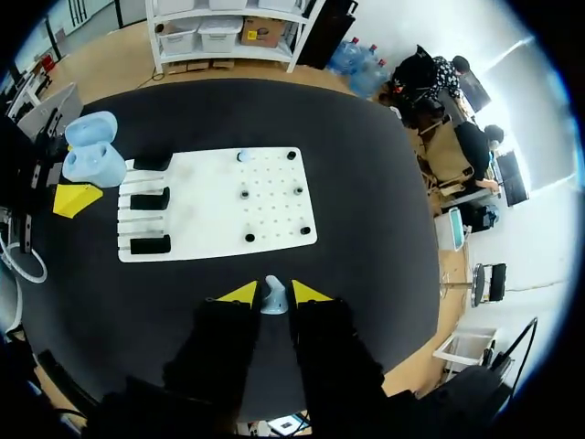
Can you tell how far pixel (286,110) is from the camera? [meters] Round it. 0.34 m
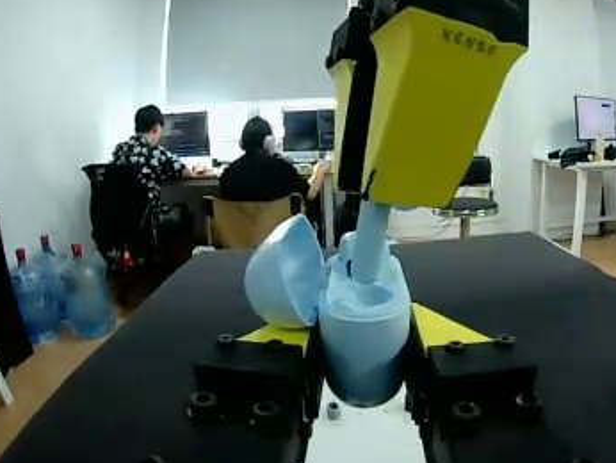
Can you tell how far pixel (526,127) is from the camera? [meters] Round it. 2.43 m
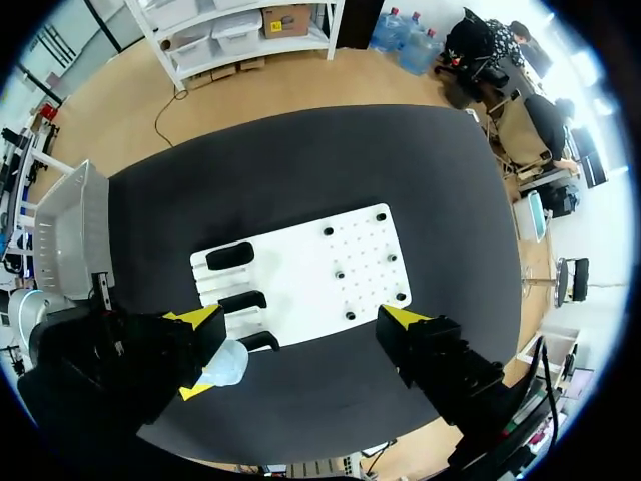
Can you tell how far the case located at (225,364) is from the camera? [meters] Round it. 0.10 m
